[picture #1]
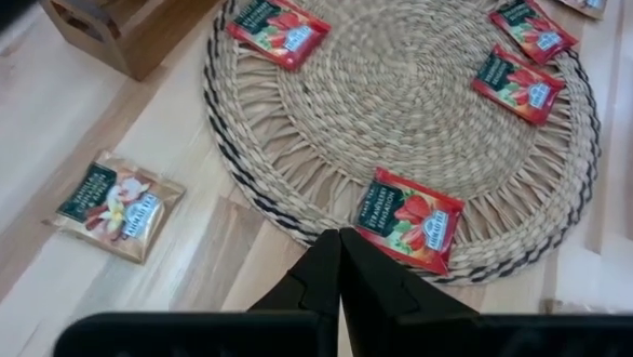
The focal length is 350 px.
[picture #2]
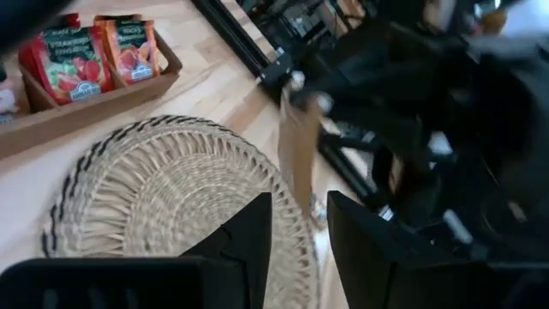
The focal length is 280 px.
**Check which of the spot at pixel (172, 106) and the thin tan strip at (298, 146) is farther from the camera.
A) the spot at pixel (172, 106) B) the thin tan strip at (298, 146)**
A

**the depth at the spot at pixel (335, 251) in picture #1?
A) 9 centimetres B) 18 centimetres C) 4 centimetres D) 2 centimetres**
A

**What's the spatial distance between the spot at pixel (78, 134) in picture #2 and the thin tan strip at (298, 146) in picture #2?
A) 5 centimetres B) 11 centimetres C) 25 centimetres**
C

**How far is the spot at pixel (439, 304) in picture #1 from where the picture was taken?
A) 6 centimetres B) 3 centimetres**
A

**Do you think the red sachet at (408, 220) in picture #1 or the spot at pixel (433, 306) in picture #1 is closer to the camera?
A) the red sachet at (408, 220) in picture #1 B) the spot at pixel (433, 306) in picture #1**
B

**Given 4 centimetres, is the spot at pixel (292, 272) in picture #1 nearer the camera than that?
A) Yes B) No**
B

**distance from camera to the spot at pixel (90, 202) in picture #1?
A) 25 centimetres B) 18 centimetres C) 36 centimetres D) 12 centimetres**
A

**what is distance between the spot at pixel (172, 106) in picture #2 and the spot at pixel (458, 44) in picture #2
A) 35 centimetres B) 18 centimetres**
A

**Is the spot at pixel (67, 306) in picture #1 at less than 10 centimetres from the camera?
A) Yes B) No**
B

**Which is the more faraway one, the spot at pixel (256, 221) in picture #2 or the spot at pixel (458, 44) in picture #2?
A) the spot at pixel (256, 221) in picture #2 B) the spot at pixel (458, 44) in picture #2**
B

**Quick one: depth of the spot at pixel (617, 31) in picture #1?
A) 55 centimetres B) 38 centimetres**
B

